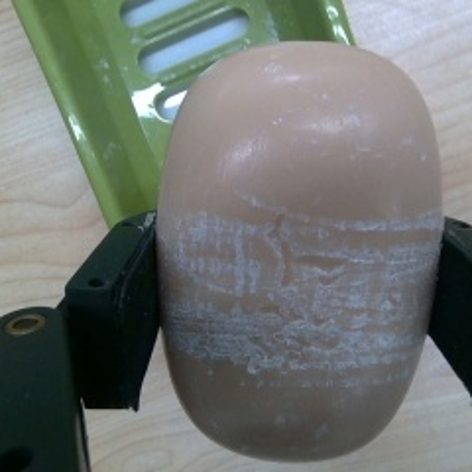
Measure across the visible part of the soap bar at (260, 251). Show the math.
True size ~ 4.8 cm
Endpoints: (158, 251), (437, 251)
Apparent size = 437 - 158 = 279 px
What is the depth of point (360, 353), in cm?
7.2
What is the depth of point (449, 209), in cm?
16.4
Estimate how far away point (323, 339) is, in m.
0.071
